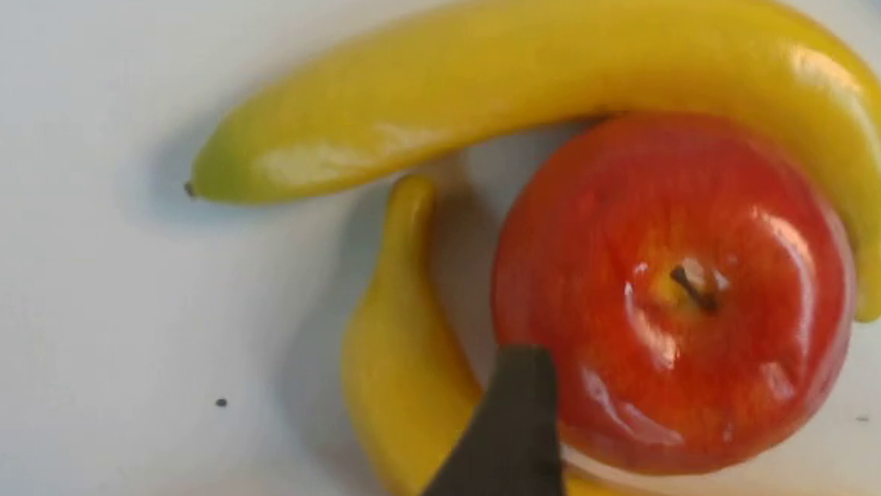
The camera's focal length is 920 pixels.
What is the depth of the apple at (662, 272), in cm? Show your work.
Real size ≈ 7.7 cm
Opposite edges: (573, 140), (778, 441)
Size in pixels = √((778 - 573)² + (441 - 140)²) = 364 px
Distance = focal length · real size / size in pixels = 920 · 7.7 / 364 = 19.5 cm
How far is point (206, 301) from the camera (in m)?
0.263
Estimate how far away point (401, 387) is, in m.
0.231
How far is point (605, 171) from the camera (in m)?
0.194
